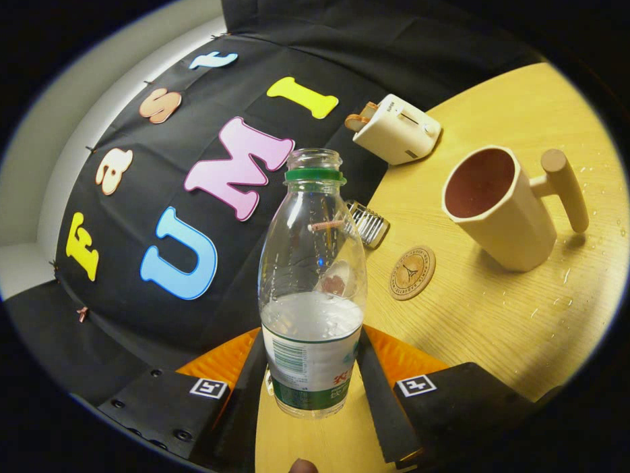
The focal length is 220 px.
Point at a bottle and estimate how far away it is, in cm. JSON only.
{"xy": [312, 284], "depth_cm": 10.2}
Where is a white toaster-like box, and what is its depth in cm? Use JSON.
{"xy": [397, 129], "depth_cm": 39.9}
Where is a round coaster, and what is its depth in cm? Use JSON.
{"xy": [412, 272], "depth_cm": 30.7}
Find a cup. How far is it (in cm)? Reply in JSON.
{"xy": [501, 206], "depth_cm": 10.3}
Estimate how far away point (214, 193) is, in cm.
66.5
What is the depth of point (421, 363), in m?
0.085
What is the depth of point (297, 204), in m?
0.107
